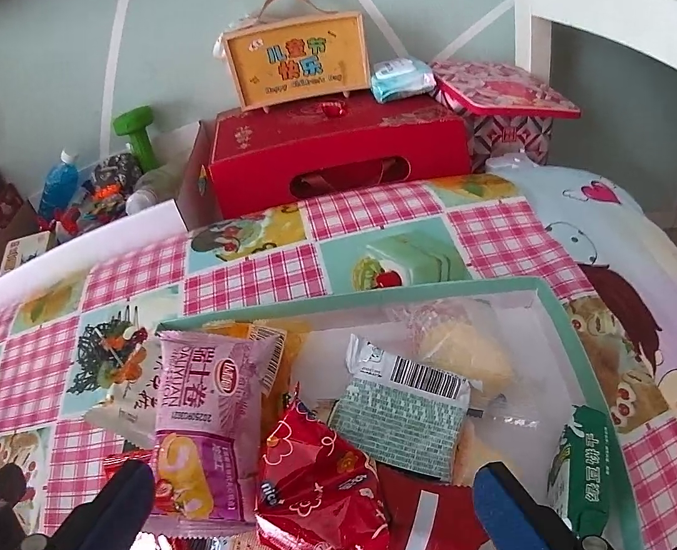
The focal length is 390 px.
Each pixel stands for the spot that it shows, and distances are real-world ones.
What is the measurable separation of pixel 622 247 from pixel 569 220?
63 mm

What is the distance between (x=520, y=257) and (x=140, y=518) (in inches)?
13.11

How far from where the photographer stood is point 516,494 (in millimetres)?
76

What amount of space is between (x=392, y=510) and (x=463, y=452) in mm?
52

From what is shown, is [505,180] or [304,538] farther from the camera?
[505,180]

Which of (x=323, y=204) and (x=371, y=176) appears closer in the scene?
(x=323, y=204)

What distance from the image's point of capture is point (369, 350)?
7.30 inches

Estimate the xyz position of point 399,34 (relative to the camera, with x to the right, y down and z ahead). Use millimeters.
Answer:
(116, -448, 603)

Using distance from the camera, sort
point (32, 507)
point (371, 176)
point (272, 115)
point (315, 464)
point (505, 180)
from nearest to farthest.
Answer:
point (315, 464) → point (32, 507) → point (505, 180) → point (371, 176) → point (272, 115)

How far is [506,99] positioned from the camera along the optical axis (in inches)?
18.34

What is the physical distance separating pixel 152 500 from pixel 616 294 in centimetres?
34.4

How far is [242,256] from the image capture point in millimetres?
349

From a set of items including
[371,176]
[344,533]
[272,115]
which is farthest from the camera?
[272,115]

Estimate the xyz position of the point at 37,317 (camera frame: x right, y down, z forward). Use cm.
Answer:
(-34.2, 3.0, 34.0)

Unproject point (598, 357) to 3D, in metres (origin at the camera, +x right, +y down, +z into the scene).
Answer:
(0.188, 0.049, 0.226)

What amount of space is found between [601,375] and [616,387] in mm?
14

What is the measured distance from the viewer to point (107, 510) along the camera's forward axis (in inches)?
2.50

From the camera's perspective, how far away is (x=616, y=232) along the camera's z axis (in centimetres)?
32.2

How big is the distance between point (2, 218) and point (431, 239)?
76.3 centimetres

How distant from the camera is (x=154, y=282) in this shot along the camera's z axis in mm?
345

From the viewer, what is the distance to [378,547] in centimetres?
10.6

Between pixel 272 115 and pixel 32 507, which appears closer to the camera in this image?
pixel 32 507

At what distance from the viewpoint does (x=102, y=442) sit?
0.232m
